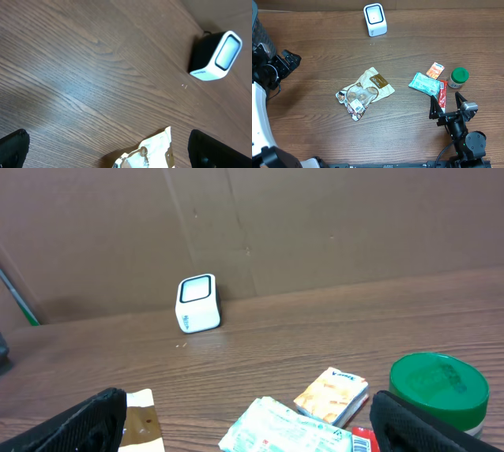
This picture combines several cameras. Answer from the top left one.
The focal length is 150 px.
Q: Please work out how wide the scanner at (217, 55) is.
A: Somewhere near 109 millimeters.
Q: How far is the bag at (153, 151) located from the scanner at (217, 55)?
A: About 289 millimeters apart.
Q: Tell me the distance between the camera and the bag at (153, 151).
A: It's 350 millimeters away.
